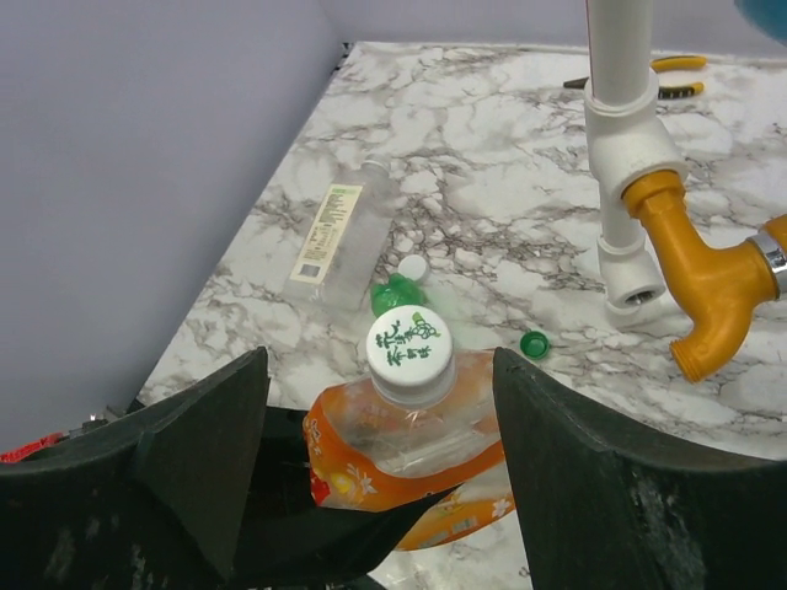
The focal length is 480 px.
How far is the green cap @ (x=534, y=344) from where the fingertips are?
A) 63.2cm
B) 39.9cm
-> B
Need the left-right offset of the orange fitting @ (x=717, y=285) wrt the fingertips.
A) left 14.3cm
B) right 14.3cm
-> B
Measure the gap from the fingertips to the white cap @ (x=408, y=341). In centimetres, please.
-> 1.6cm
How much reach is still needed along the approach axis to get level with the orange fitting @ (x=717, y=285)?
A) 11.6cm
B) 5.3cm
-> B
